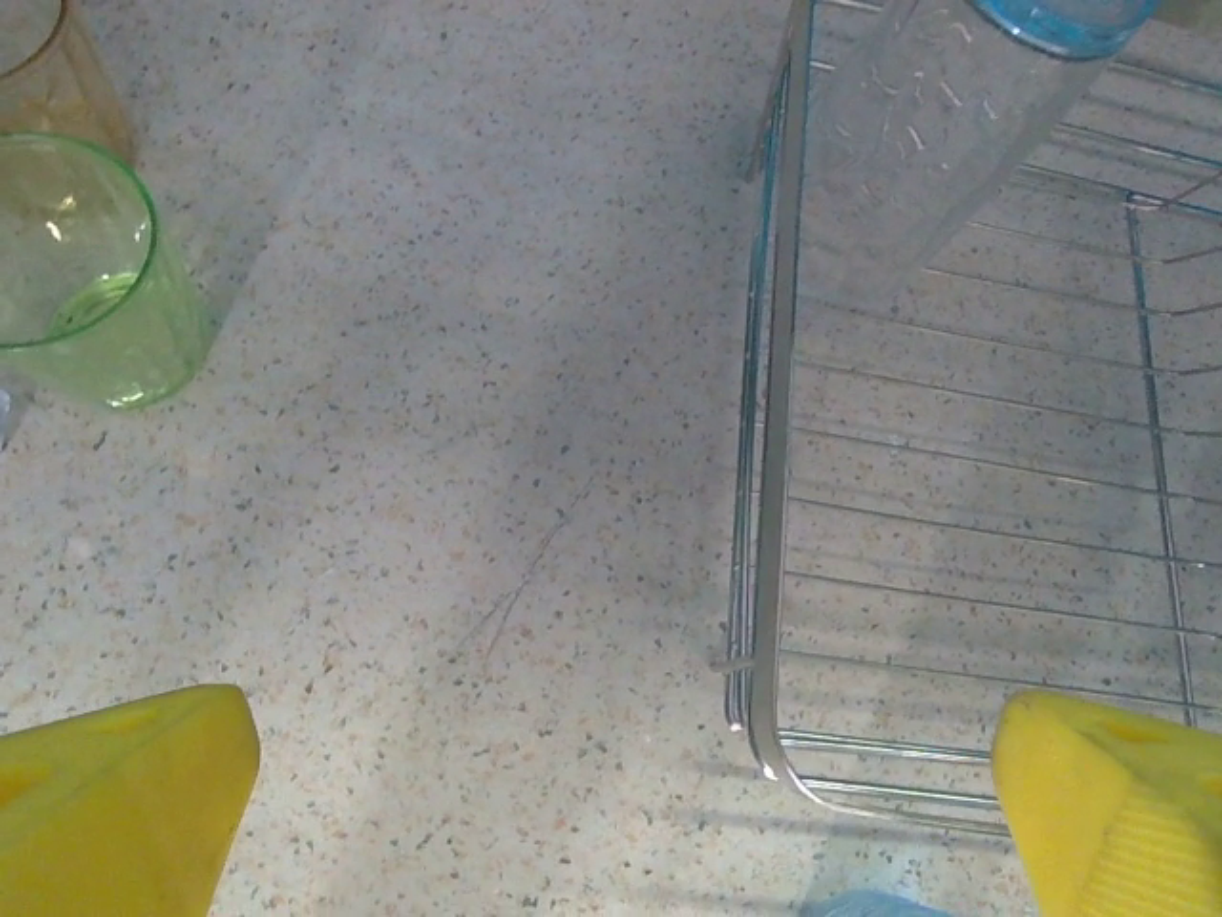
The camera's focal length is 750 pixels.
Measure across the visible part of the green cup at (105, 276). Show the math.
Real size ≈ 8.6 cm
Edges: (105, 151), (105, 404)
Apparent size = 404 - 151 = 253 px
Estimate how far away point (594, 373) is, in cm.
32.2
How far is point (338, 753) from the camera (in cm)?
26.3
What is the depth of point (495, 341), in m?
0.319
